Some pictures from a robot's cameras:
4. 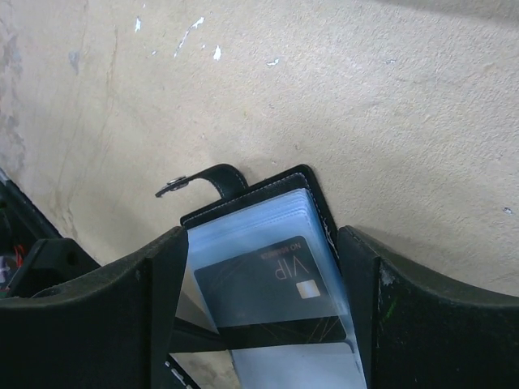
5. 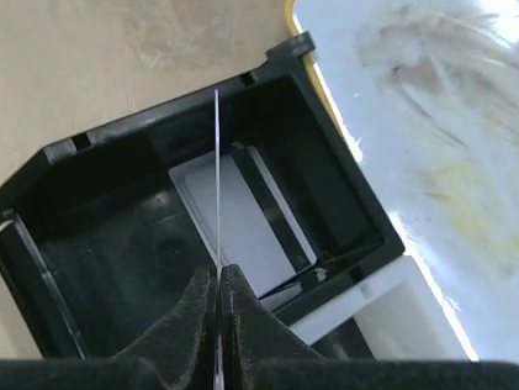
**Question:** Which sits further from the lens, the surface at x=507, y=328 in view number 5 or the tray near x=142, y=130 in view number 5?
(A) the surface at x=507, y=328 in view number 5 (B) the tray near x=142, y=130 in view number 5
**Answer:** (A) the surface at x=507, y=328 in view number 5

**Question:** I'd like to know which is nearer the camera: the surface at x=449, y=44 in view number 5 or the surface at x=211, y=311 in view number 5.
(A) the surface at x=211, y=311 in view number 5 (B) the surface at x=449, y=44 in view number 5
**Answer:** (A) the surface at x=211, y=311 in view number 5

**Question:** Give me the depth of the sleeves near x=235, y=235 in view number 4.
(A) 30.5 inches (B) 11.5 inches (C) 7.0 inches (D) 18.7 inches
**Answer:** (C) 7.0 inches

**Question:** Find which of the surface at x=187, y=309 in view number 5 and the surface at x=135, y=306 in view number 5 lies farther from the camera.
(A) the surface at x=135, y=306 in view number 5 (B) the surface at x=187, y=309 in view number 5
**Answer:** (A) the surface at x=135, y=306 in view number 5

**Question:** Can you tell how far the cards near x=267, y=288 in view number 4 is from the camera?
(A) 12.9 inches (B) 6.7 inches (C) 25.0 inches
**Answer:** (B) 6.7 inches

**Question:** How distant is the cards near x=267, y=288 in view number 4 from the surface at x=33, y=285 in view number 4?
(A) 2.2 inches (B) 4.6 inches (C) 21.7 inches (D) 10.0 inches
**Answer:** (B) 4.6 inches

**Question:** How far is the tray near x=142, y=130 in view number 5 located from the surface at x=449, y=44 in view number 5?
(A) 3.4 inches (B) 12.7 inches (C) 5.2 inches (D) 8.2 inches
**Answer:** (D) 8.2 inches

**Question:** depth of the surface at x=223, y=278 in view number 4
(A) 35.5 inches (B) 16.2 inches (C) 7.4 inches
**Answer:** (C) 7.4 inches

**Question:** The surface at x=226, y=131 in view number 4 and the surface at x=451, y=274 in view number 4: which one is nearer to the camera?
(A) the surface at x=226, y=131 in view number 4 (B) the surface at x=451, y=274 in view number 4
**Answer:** (B) the surface at x=451, y=274 in view number 4

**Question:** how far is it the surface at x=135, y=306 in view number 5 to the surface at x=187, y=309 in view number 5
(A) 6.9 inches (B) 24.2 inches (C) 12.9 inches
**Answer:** (A) 6.9 inches

